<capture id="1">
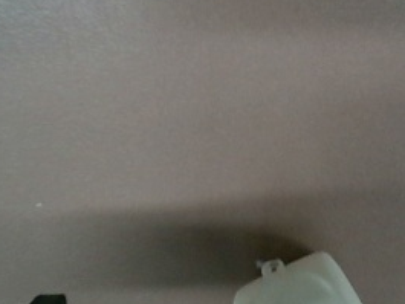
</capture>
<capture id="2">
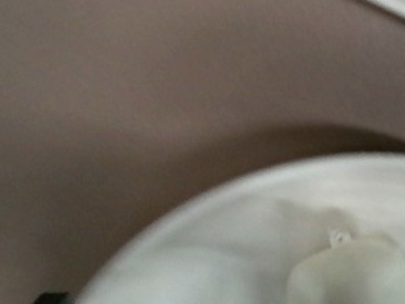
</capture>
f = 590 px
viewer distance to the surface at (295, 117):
0.182 m.
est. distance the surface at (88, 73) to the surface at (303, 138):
0.068 m.
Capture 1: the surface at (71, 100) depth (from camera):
0.183 m.
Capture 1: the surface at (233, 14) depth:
0.173 m.
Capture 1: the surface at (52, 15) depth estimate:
0.176 m.
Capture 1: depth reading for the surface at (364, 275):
0.197 m.
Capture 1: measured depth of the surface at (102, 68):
0.180 m.
